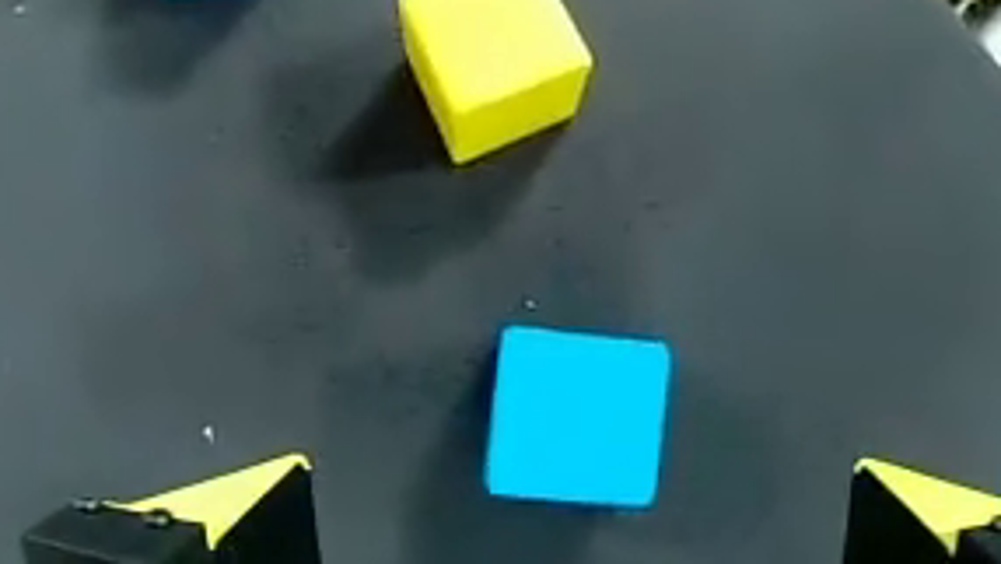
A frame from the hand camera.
### how wide would u say the small bright blue cube at pixel [582, 397] is
Measure in metres. Roughly is fine. Return JSON.
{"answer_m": 0.03}

### The yellow cube at pixel [495, 47] to the small bright blue cube at pixel [582, 397], how far? Measure in metres. Roughly is fine. Return JSON.
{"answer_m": 0.07}

### depth of the small bright blue cube at pixel [582, 397]
Measure in metres. Roughly is fine. Return JSON.
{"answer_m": 0.13}

